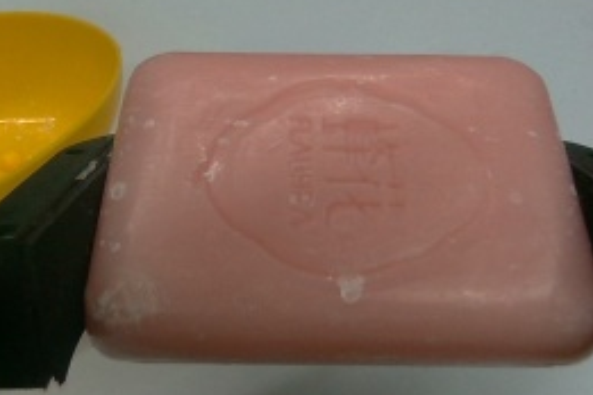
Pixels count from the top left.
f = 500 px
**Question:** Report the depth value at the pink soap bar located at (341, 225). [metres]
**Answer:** roughly 0.065 m

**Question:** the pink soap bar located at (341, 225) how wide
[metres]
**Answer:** roughly 0.044 m

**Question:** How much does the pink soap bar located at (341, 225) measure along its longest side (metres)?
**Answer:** roughly 0.066 m

